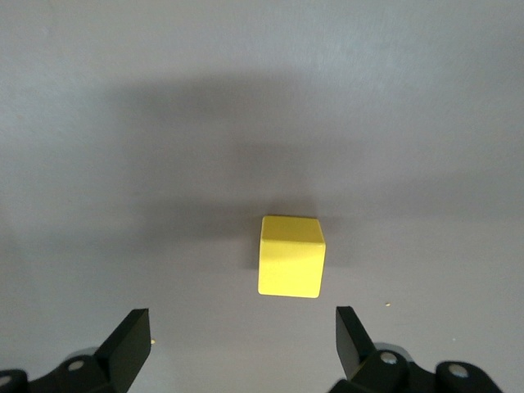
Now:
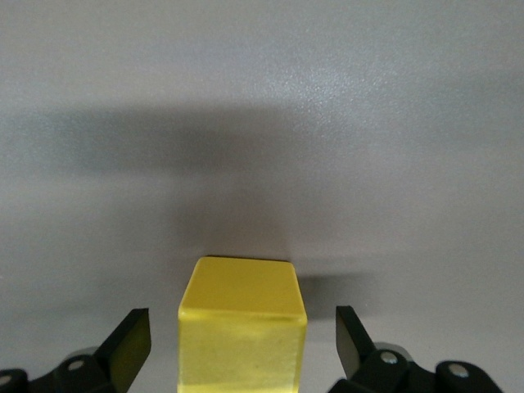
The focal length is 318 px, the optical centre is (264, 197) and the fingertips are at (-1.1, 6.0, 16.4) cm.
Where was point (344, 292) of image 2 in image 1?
[353, 233]
